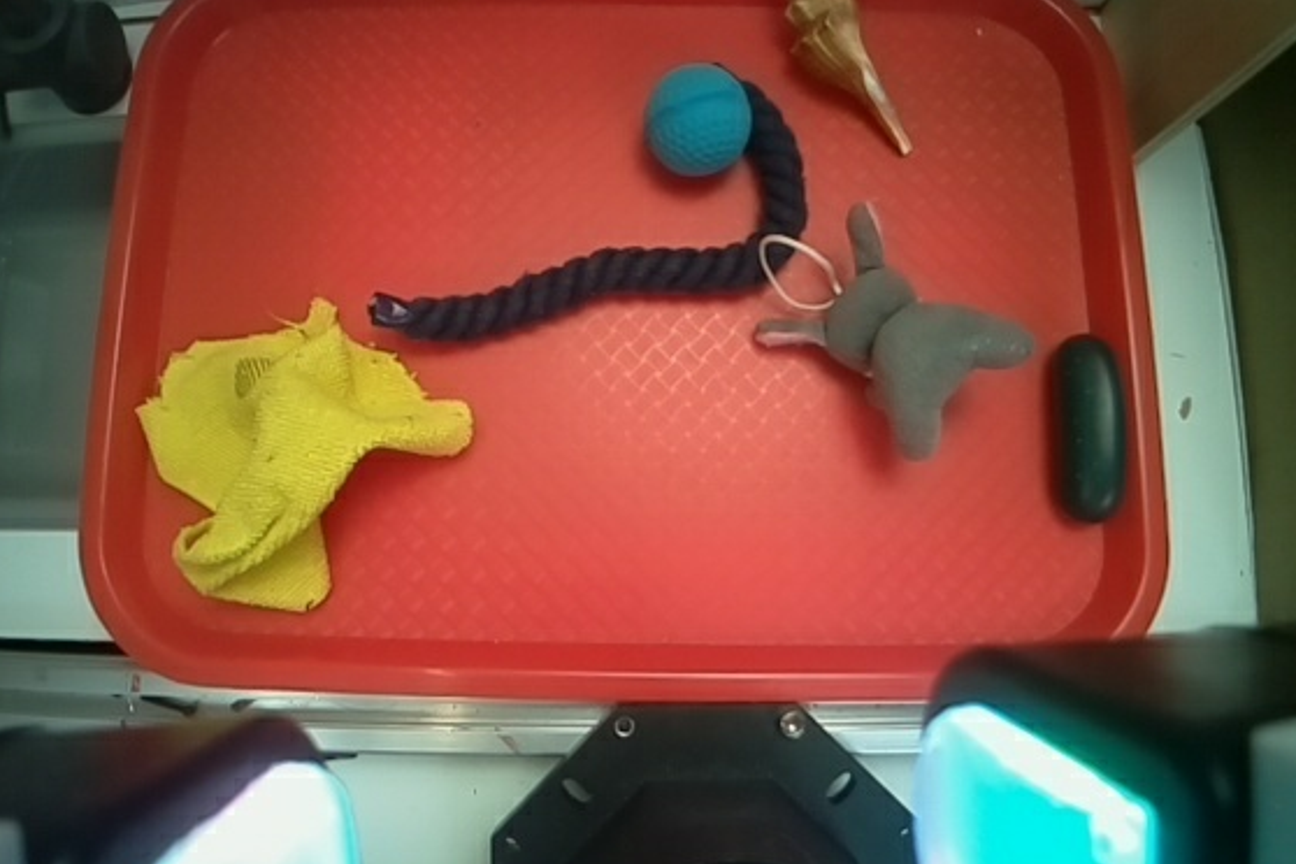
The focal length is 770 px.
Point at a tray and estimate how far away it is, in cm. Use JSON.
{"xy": [635, 560], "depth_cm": 29.4}
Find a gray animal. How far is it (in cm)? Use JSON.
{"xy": [911, 340], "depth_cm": 25.8}
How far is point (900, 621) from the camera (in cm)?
29.2
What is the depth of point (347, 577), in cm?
29.3
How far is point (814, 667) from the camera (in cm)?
27.9
